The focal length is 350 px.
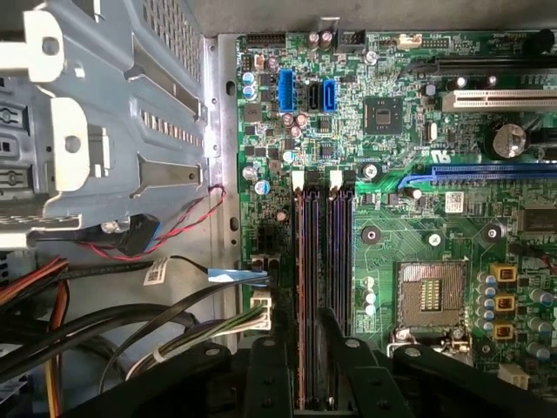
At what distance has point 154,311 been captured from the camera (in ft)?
0.638

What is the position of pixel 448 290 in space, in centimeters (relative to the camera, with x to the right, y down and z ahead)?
(10.7, 4.9, 21.5)

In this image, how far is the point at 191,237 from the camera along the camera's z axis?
22.5 centimetres

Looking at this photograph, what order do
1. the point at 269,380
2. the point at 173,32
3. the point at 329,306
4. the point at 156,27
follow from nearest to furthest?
1. the point at 269,380
2. the point at 156,27
3. the point at 173,32
4. the point at 329,306

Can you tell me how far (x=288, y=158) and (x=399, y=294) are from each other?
0.359 feet

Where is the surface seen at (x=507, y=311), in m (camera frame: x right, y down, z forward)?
(0.145, 0.063, 0.216)

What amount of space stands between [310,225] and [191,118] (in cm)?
9.0

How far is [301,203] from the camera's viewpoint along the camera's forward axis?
19.9 cm

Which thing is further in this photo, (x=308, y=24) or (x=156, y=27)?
(x=308, y=24)

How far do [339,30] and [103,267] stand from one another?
0.204m

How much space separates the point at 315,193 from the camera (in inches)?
7.79

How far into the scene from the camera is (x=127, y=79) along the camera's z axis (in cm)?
10.0

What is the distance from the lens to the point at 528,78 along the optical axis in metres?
0.201

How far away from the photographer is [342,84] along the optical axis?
20.3cm

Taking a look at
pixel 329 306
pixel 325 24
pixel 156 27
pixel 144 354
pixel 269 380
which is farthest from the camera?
pixel 144 354

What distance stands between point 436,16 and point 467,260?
144mm

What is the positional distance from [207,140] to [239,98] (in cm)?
3.3

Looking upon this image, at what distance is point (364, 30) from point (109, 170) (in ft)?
0.542

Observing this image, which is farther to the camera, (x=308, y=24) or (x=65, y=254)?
(x=65, y=254)

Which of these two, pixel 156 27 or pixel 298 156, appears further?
pixel 298 156

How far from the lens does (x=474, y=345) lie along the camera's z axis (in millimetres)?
220

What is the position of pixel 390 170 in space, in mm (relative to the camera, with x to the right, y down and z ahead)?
(68, -26, 208)

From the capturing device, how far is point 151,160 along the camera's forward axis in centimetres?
11.8
